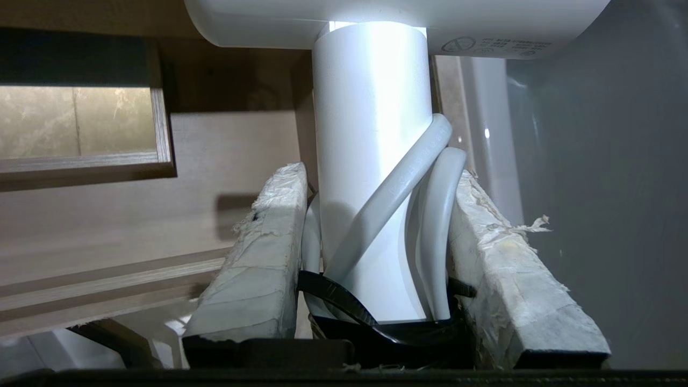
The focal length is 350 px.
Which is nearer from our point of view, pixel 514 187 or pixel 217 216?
pixel 514 187

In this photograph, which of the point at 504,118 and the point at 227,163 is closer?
the point at 504,118

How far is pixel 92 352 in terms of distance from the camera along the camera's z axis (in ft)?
1.920

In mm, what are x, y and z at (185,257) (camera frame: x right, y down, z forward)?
(-295, 118, 631)

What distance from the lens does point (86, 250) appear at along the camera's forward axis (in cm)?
56.8

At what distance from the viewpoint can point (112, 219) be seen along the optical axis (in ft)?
1.925

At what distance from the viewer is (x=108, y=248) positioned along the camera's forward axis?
0.582 m

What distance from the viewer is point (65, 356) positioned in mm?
559

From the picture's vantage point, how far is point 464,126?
1.713ft

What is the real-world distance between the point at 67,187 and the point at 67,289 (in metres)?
0.164

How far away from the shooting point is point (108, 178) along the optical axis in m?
0.575

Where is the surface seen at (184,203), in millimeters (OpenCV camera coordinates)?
(-299, 19, 639)

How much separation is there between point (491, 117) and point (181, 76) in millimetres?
559

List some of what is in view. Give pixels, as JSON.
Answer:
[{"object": "white cord", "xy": [398, 183]}, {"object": "white hair dryer", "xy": [371, 108]}]

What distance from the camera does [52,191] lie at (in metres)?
0.553

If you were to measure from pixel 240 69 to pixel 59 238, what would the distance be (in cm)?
43.7

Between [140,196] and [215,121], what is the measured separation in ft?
0.637
